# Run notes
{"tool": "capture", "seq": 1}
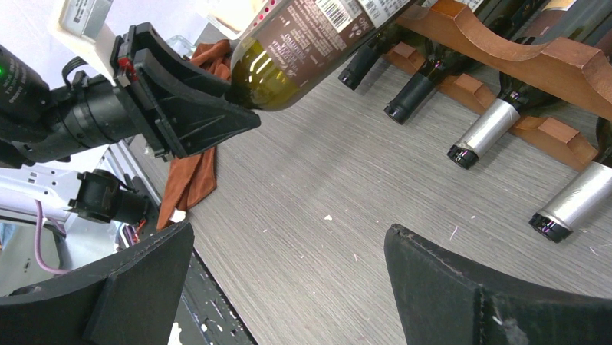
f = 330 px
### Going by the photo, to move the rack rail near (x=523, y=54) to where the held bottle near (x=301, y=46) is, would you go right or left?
Left

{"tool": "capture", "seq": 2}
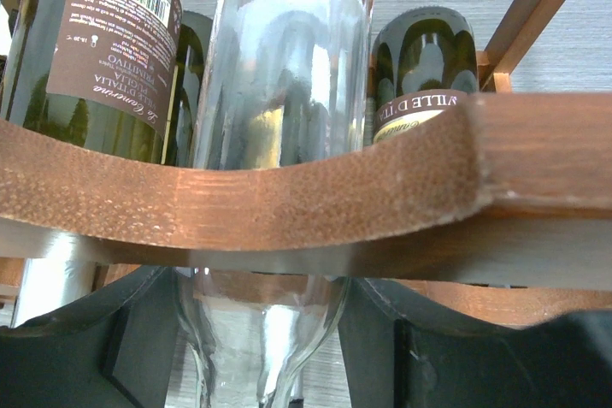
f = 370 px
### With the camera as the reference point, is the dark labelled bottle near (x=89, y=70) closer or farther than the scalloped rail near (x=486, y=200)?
Farther

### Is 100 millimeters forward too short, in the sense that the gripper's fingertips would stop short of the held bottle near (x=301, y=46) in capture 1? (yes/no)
Yes

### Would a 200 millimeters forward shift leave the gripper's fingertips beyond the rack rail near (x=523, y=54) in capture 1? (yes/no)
Yes

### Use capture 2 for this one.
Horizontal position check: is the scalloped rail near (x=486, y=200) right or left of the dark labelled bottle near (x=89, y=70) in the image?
Right

